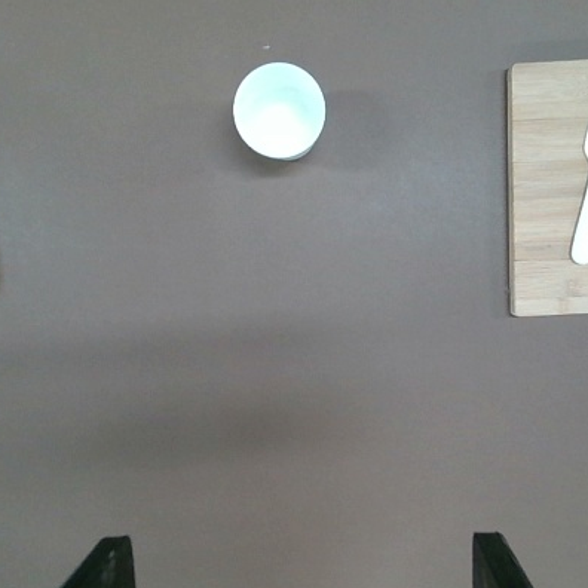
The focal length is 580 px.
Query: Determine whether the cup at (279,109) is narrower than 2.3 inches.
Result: No.
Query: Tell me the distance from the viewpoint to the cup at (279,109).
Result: Around 48.2 centimetres.
